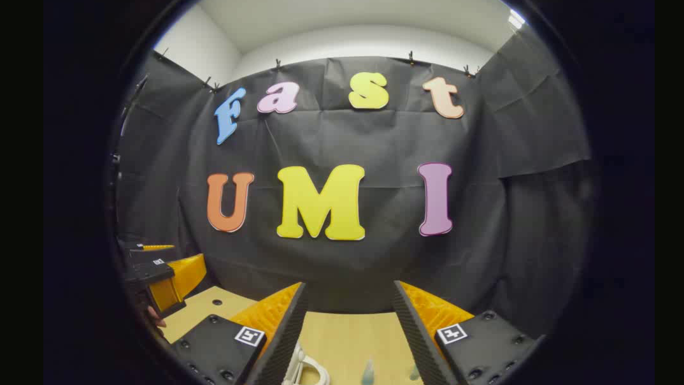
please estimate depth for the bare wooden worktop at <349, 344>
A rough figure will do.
From the viewpoint of this photo, the bare wooden worktop at <349, 344> is 55 centimeters away.
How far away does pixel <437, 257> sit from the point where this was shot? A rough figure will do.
Looking through the camera, pixel <437, 257> is about 81 centimeters away.
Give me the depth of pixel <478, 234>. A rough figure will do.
Pixel <478, 234> sits 80 centimeters from the camera.
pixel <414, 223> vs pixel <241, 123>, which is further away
Of pixel <414, 223> and pixel <241, 123>, the one sitting further away is pixel <241, 123>.
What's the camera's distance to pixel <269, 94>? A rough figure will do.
Pixel <269, 94> lies at roughly 102 centimeters from the camera.
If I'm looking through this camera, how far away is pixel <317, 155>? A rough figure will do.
The z-distance from the camera to pixel <317, 155> is 92 centimeters.
